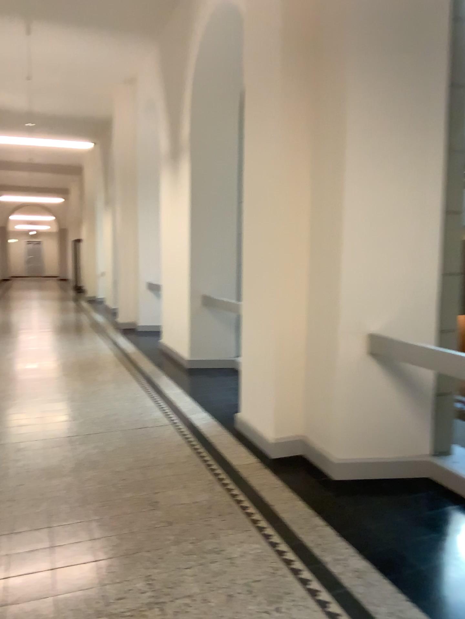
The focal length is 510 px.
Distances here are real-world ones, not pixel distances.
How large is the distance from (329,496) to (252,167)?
2.39 m

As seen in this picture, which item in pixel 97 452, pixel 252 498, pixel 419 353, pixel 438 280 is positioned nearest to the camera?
pixel 419 353

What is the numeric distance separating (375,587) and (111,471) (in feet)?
6.05

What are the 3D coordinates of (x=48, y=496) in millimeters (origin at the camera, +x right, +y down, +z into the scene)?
(-1104, 1124, 3068)

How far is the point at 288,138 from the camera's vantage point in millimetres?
3496

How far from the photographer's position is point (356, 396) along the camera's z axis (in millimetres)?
3332

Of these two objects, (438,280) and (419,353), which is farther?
(438,280)

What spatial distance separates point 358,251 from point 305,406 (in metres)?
1.21

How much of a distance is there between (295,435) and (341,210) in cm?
164

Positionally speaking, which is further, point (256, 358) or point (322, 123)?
point (256, 358)

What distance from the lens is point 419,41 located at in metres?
3.13

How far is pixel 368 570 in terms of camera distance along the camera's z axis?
2.36m

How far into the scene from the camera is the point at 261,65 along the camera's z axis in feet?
12.3

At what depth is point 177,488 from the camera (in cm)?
317

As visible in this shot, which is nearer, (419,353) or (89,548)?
(89,548)

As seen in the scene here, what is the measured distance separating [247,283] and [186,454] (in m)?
1.40

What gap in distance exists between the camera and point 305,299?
11.9 ft

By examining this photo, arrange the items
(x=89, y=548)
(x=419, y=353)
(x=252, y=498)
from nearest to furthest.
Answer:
1. (x=89, y=548)
2. (x=419, y=353)
3. (x=252, y=498)

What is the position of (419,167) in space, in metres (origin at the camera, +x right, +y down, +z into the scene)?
(1.16, -0.88, 3.21)

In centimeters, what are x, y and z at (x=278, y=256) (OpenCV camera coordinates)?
(31, -36, 360)

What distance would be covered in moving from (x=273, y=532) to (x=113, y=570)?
828mm

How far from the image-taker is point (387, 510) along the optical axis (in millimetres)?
2910

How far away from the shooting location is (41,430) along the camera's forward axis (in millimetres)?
4141
